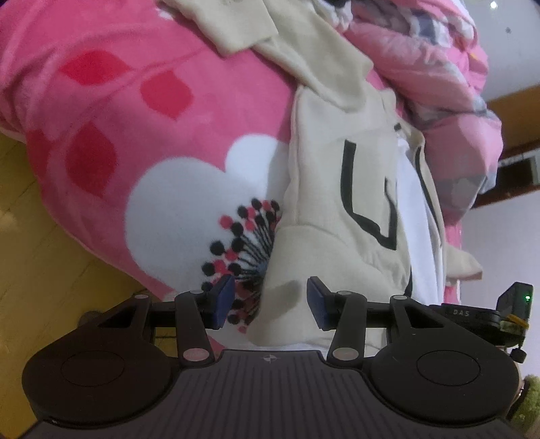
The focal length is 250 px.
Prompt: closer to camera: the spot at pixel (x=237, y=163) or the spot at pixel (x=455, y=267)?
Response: the spot at pixel (x=237, y=163)

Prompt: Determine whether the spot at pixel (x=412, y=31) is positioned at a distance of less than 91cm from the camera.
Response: yes

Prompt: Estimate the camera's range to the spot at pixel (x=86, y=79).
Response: 11.3cm

